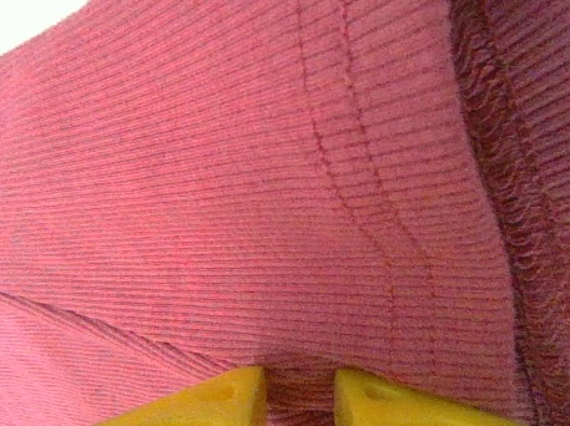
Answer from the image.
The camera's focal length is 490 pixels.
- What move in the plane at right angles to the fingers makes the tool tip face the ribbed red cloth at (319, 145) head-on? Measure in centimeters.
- 0.2 centimeters to the right; 5.0 centimeters up
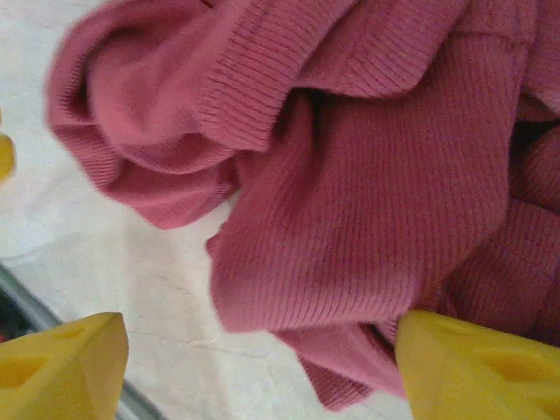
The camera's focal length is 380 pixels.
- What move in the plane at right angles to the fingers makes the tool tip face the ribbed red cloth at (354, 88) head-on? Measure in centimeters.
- 2.2 centimeters to the right; 5.4 centimeters up
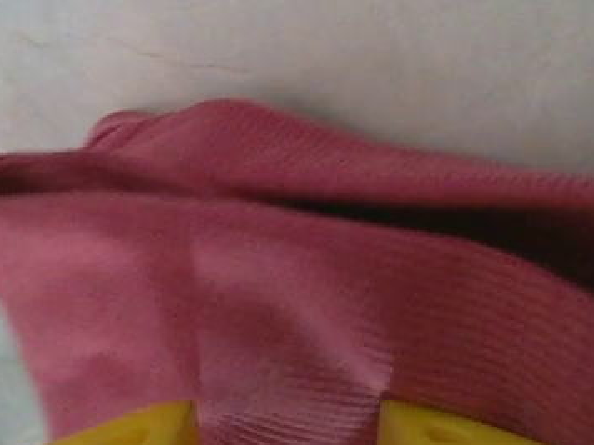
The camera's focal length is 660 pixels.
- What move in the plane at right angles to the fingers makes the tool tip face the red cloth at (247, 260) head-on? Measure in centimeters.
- 0.6 centimeters to the left; 2.2 centimeters up
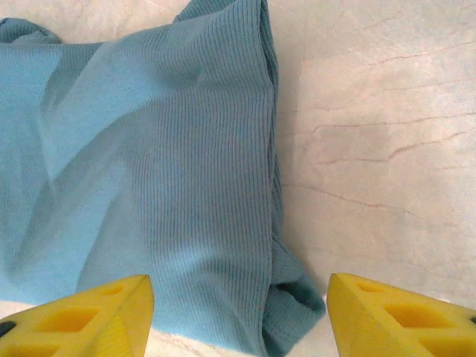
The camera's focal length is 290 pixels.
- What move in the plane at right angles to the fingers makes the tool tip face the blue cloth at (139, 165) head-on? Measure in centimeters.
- 4.7 centimeters to the left; 1.7 centimeters up
